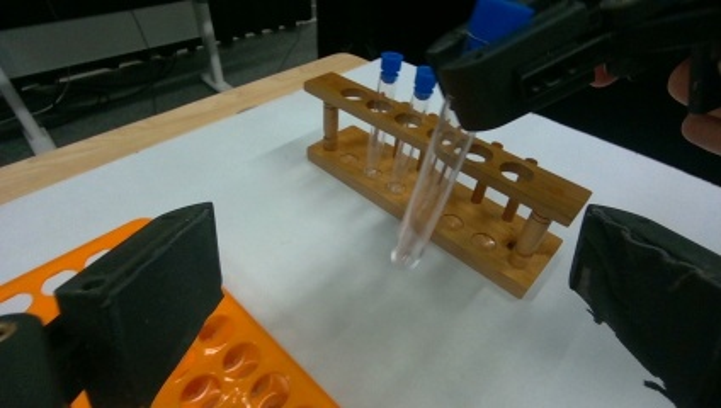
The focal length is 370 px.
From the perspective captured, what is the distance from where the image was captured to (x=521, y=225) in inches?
12.19

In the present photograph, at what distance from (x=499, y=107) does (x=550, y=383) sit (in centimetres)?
20.1

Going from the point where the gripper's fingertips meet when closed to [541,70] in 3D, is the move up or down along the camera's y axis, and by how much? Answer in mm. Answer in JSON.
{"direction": "up", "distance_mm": 44}

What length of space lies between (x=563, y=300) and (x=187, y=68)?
2.147 m

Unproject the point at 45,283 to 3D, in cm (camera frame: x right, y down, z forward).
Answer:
(-18.3, 4.5, 21.2)

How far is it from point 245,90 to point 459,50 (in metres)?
0.473

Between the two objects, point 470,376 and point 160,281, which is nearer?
point 160,281

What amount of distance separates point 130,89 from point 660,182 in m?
2.058

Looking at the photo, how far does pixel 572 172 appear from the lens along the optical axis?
39.2 centimetres

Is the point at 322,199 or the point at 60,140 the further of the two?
the point at 60,140

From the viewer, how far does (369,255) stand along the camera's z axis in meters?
0.296

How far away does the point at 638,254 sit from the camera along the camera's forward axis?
6.8cm

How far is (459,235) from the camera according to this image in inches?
11.73

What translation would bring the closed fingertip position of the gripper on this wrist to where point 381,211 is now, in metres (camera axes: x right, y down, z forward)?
(0.010, -0.001, 0.221)

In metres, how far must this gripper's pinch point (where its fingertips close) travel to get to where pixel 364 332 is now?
0.156

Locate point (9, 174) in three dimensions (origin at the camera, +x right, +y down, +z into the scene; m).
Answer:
(-0.359, -0.031, 0.375)

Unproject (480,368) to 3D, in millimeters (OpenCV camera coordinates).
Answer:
(76, 104, 234)

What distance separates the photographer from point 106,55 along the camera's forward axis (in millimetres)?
1445

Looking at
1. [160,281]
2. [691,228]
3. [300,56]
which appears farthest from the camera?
[300,56]

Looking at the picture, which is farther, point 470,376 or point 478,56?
point 470,376

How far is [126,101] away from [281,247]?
5.864ft

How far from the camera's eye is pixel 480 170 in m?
0.246

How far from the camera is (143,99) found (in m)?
1.709

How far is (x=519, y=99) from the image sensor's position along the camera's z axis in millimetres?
106

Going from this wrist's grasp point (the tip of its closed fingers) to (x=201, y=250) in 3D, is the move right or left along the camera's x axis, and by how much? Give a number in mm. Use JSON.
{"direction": "left", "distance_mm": 43}

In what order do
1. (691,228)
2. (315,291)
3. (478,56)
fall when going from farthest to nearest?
(691,228)
(315,291)
(478,56)

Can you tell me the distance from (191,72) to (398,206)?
1991 millimetres
